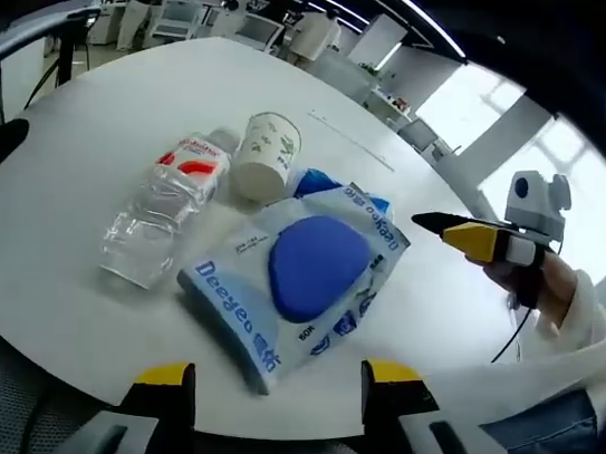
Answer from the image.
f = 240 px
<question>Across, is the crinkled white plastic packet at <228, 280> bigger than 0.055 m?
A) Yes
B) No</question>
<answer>A</answer>
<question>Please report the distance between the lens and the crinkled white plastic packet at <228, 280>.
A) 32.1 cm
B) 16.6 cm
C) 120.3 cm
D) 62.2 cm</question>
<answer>B</answer>
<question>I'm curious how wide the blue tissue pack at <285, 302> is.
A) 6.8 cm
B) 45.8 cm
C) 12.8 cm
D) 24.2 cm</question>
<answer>C</answer>
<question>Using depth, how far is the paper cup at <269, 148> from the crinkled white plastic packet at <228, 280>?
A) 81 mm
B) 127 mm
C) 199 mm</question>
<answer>B</answer>
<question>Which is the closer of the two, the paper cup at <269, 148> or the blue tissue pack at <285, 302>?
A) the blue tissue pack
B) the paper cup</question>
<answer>A</answer>
